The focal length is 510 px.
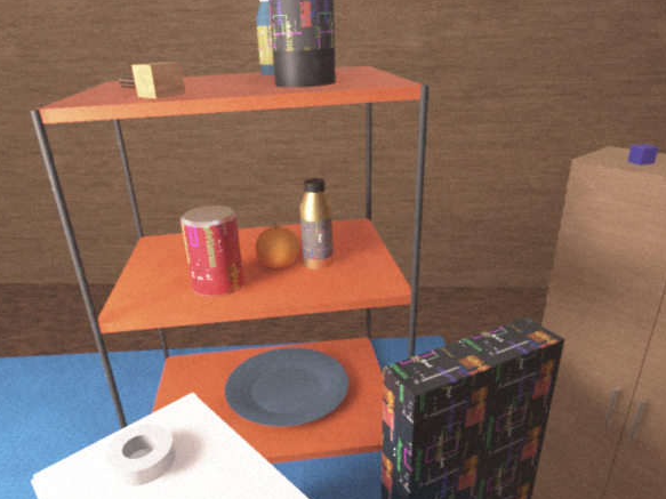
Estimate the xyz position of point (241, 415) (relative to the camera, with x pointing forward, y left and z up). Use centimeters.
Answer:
(82.9, 15.3, -27.6)

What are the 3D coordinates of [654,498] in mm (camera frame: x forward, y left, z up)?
(1295, -815, -635)

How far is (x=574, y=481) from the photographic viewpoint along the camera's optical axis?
4.806 ft

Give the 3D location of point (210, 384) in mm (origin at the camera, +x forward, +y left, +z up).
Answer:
(934, 229, -253)

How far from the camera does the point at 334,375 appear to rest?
0.93m

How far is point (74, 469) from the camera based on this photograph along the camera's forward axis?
471mm

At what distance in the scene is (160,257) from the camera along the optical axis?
827mm

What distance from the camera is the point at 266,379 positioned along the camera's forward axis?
0.94 meters

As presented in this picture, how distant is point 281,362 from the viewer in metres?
0.98

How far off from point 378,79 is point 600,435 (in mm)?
1193

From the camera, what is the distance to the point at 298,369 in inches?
37.95

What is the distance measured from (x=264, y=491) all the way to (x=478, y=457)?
24.4 centimetres

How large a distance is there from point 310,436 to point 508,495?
317mm

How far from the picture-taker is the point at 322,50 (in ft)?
2.00

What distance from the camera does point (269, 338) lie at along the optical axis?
2667 millimetres
